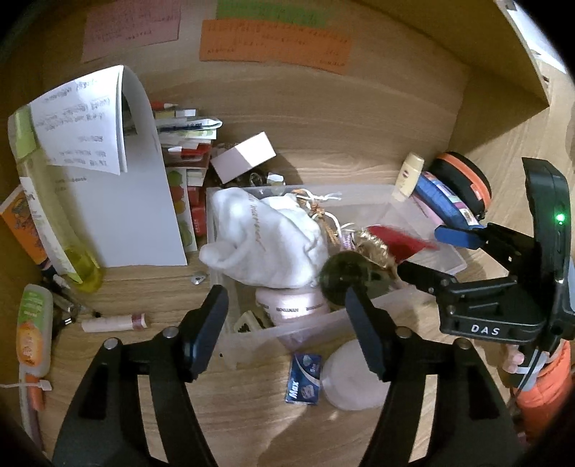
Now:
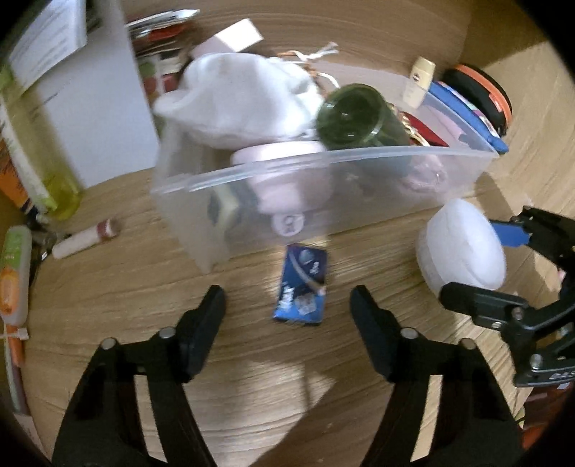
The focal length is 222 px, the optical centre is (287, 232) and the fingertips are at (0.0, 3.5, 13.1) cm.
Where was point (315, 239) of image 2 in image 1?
[313, 346]
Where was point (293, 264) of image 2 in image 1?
[298, 366]
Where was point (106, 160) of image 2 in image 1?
[132, 251]
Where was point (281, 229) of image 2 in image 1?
[290, 343]
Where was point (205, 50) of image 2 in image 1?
[224, 164]
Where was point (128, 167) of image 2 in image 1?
[152, 260]
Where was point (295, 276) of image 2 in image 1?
[299, 374]
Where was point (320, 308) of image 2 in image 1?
[317, 394]
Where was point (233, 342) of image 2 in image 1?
[254, 416]
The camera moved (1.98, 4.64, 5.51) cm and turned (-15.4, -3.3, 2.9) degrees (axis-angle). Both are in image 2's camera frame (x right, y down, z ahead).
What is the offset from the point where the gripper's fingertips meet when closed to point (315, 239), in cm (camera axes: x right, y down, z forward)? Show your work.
Match in image 1: (313, 346)
Lens distortion: too large to triangulate
Estimated depth ≈ 15.0 cm
Right of the camera = (x - centre x) × depth / focal length = (315 - 287) × 15.0 / 222 = 1.9 cm
Down from the camera = (y - centre y) × depth / focal length = (239 - 232) × 15.0 / 222 = 0.5 cm
Offset = (right, down, depth) - fingertips = (1.9, 0.5, 15.0) - (0.0, 3.5, 13.1) = (1.9, -3.0, 1.9) cm
If I closed now, would that point be between the fingertips? no
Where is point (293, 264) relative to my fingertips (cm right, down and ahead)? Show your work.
Match in image 1: (298, 366)
Lens distortion: too large to triangulate
Estimated depth ≈ 13.3 cm
Right of the camera = (x - centre x) × depth / focal length = (293 - 287) × 13.3 / 222 = 0.4 cm
Down from the camera = (y - centre y) × depth / focal length = (264 - 232) × 13.3 / 222 = 1.9 cm
Offset = (right, down, depth) - fingertips = (0.4, 1.9, 13.3) - (0.0, 3.5, 13.1) = (0.4, -1.6, 0.2) cm
If I closed now, would that point be between the fingertips? maybe
